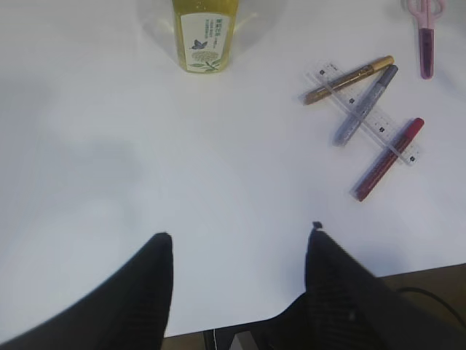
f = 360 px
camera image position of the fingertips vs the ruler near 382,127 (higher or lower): Lower
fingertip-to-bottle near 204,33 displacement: 31 mm to the left; 65 mm up; 263 mm forward
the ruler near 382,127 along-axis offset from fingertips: 337 mm
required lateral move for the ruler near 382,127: Right
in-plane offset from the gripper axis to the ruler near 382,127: 182 mm to the right; 48 mm down
